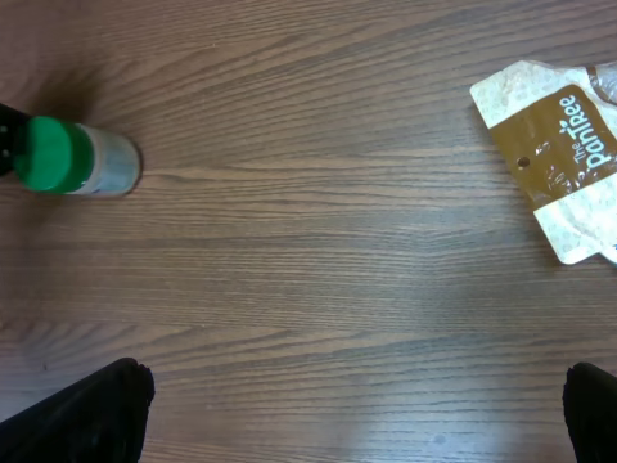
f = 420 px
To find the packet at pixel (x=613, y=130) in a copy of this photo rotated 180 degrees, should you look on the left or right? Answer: left
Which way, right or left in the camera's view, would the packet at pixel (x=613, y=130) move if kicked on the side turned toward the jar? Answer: right
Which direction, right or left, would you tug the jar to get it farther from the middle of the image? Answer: left
